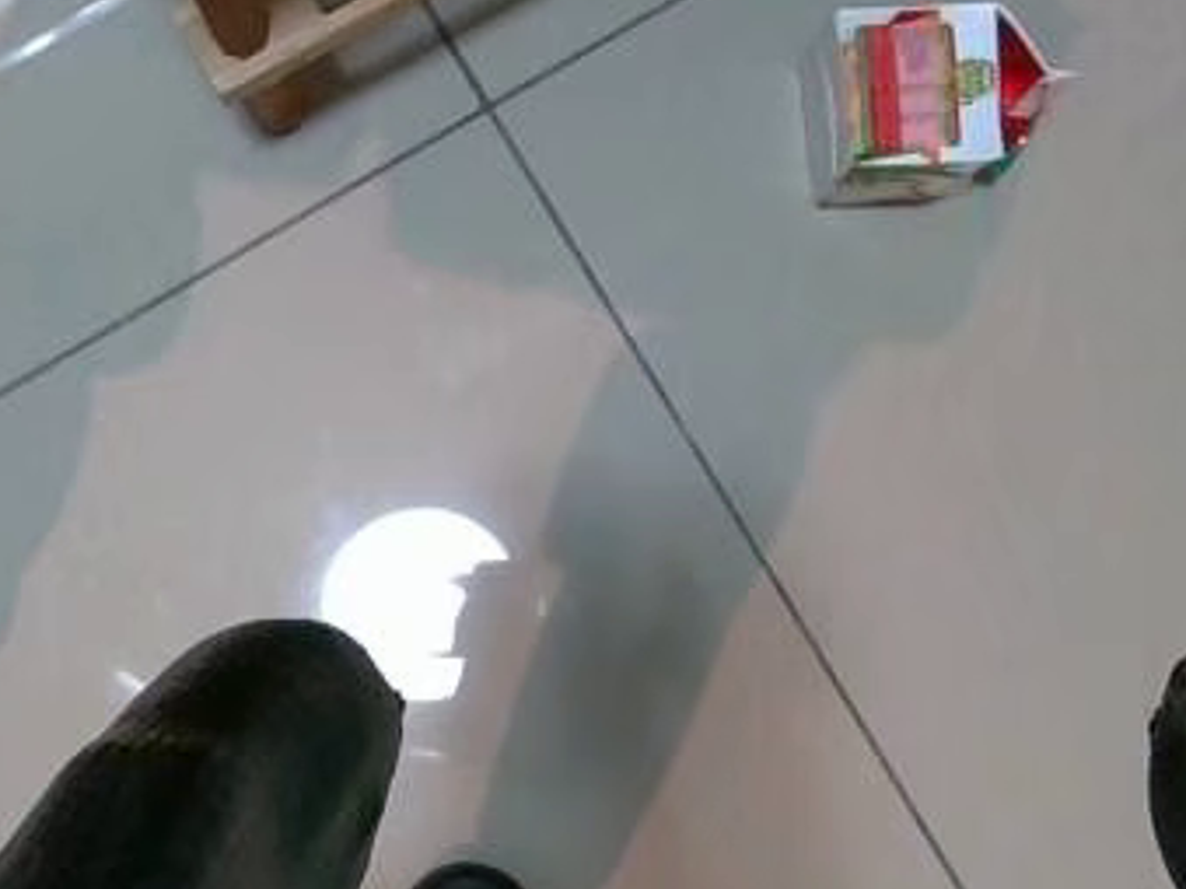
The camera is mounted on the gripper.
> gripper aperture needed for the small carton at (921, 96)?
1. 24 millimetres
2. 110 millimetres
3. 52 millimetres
2
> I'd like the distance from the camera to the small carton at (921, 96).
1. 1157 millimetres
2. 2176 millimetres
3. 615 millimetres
3
